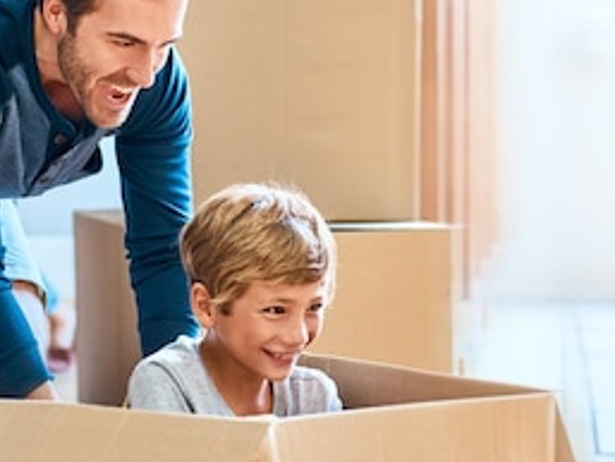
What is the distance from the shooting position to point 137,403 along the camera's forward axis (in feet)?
6.73

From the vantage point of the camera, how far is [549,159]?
7.02 metres

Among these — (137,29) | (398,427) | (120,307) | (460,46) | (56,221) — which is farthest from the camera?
(56,221)

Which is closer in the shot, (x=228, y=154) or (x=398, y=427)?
(x=398, y=427)

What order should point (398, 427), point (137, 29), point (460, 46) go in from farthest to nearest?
point (460, 46)
point (137, 29)
point (398, 427)

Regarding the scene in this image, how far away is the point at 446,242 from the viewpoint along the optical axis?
2766mm

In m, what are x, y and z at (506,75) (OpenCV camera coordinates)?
(0.66, -0.52, 6.73)

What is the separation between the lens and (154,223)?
2.36m

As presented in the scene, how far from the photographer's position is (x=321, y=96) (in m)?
2.84

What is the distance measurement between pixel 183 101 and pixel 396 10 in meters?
0.56

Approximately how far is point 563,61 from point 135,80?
5.03 m

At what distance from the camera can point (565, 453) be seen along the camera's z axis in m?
1.88

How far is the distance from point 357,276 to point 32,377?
0.72 m

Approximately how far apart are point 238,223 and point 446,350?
790 millimetres

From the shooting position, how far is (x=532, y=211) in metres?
7.00

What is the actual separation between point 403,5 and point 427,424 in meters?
1.17

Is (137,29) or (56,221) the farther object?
(56,221)

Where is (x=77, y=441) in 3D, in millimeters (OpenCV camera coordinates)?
(-205, 188, 1773)

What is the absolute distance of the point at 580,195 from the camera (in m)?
7.00

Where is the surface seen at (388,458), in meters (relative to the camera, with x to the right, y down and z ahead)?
(0.07, 0.20, 1.75)

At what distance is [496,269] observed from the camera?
627 centimetres

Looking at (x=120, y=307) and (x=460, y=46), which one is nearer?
(x=120, y=307)

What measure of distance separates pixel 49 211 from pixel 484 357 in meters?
1.90
